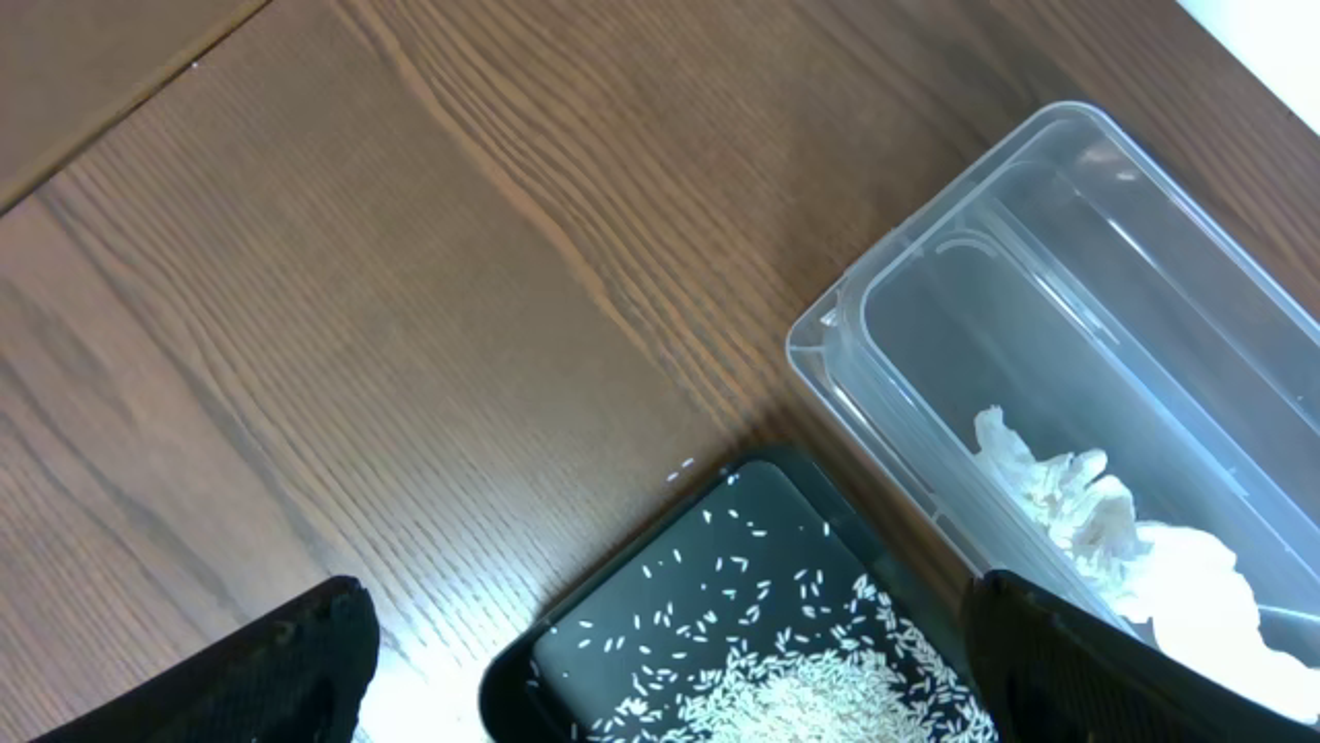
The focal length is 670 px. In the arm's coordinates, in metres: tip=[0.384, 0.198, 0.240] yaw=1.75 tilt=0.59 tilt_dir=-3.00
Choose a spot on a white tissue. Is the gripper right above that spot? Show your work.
White tissue: pixel (1158, 566)
Going straight down, the gripper lands at: (652, 502)
Error right in the picture ≈ 0.227 m
Error up in the picture ≈ -0.025 m
Picture right, in the arm's axes = (cos(yaw), sin(yaw)) = (cos(1.75), sin(1.75)) = (-0.178, 0.984)
Picture up, in the arm's axes = (-sin(yaw), cos(yaw)) = (-0.984, -0.178)
Move = error right × picture right + error up × picture up = 0.227 × (-0.178, 0.984) + (-0.025) × (-0.984, -0.178) = (-0.016, 0.228) m
New position = tip + move = (0.384, 0.198) + (-0.016, 0.228) = (0.368, 0.426) m
Length of the move = √((-0.016)² + 0.228²) = 0.229 m
Lined up (within 0.02 m)? 0.229 ≥ 0.02, so no
